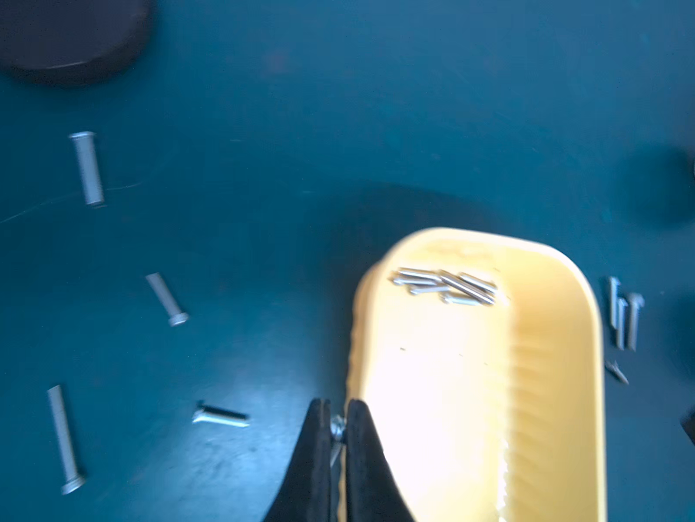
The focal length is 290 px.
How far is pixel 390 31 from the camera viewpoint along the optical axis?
0.811ft

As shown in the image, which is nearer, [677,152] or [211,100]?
[211,100]

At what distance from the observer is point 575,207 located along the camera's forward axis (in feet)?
0.924

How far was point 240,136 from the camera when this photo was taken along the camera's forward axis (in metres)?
0.208

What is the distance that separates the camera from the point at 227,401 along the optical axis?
0.191 metres

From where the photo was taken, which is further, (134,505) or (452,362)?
(452,362)

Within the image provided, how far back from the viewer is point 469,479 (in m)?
0.230

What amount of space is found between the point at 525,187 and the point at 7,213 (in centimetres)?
38.1

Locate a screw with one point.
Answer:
(338, 425)

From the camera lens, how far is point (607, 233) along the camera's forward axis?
0.289 metres

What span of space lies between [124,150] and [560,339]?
331mm

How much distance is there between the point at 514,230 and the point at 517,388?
0.124m

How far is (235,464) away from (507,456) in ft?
0.681

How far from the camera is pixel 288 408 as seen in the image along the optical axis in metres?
0.201

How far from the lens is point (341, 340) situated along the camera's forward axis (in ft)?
0.701

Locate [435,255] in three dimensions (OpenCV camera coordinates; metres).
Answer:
(0.069, -0.004, 0.230)

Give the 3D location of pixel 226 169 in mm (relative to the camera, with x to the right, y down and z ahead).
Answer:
(-86, -61, 203)

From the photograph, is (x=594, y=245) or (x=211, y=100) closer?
(x=211, y=100)
